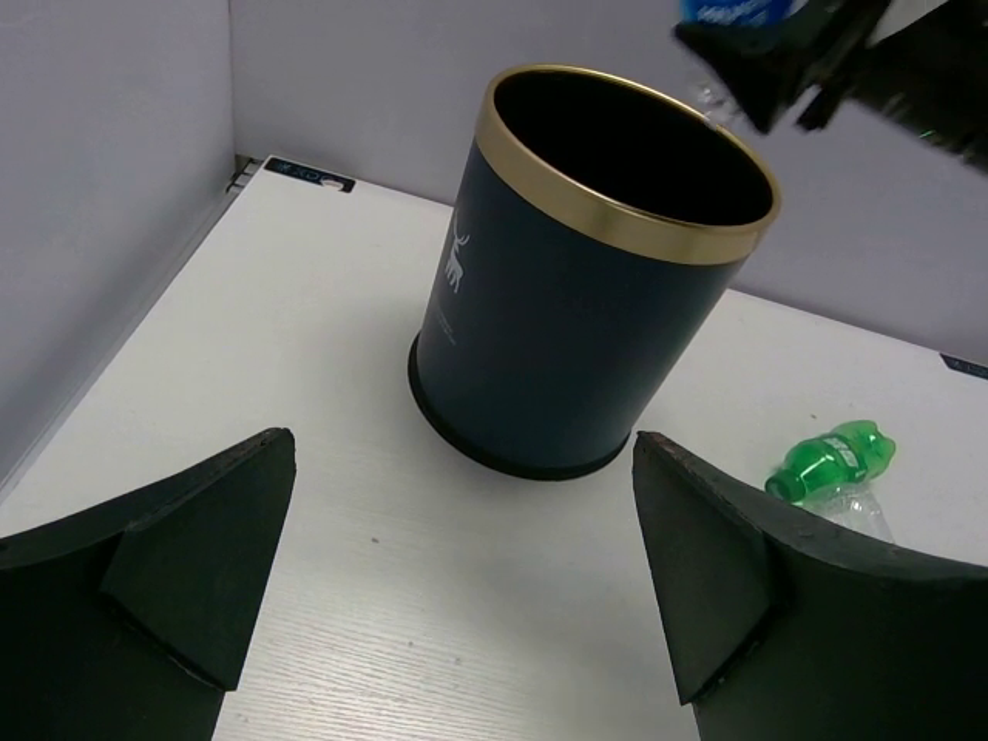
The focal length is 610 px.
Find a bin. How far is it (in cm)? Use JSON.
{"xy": [571, 341], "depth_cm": 42.5}
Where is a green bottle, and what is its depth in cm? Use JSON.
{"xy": [832, 460], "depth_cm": 57.0}
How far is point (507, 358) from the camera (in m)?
0.455
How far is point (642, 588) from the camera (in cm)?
48.9
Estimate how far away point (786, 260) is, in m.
0.811
